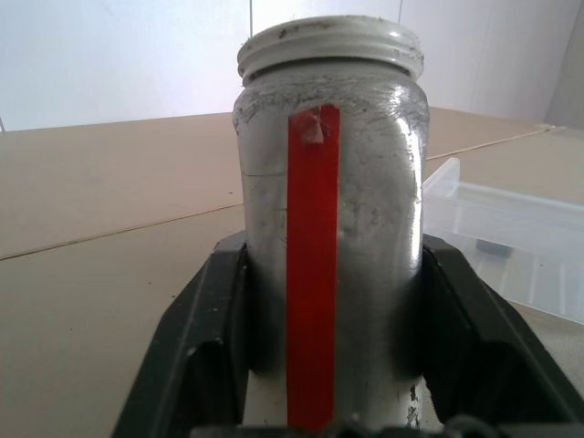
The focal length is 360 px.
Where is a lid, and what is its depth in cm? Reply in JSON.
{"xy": [341, 36], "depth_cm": 6.5}
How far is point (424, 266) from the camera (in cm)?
7.5
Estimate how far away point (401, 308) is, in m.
0.071
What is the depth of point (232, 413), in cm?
6.4
